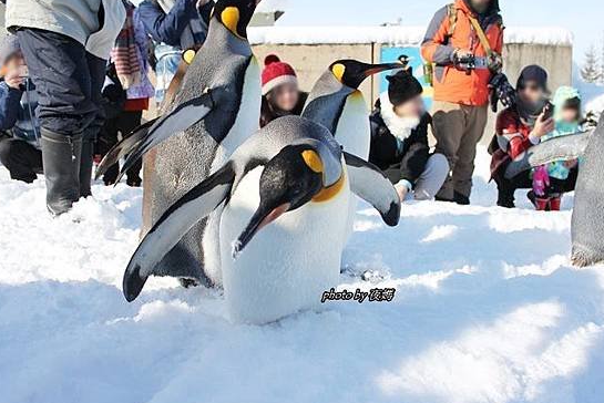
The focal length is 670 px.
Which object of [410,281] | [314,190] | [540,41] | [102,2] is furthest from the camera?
[540,41]

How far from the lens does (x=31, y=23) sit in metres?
2.54

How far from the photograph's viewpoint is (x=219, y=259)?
1.90 m

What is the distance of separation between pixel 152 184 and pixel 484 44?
8.96ft

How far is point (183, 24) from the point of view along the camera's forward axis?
402cm

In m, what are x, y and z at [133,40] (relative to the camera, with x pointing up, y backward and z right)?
(0.99, -4.14, -1.04)

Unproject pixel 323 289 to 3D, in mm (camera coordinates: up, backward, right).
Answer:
(-198, -1510, 47)

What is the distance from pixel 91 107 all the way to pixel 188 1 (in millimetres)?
1517

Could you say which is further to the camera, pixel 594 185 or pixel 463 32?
pixel 463 32

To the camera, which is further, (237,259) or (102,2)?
(102,2)

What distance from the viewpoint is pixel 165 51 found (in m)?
4.70

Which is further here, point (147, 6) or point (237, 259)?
point (147, 6)

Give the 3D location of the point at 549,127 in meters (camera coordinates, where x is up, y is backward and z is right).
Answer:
(0.48, -4.31, 1.59)

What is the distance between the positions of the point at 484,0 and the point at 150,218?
287cm

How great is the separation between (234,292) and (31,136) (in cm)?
343

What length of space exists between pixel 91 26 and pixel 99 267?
3.72ft

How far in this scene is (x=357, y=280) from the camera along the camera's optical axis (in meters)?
2.08

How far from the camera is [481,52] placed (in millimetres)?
4164

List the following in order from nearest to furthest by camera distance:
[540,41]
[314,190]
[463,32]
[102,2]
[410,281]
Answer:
[314,190] → [410,281] → [102,2] → [463,32] → [540,41]

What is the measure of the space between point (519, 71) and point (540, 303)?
5662 mm

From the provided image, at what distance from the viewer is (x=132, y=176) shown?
444 cm

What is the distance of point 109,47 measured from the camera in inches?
115

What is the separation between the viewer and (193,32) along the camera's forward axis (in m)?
4.04
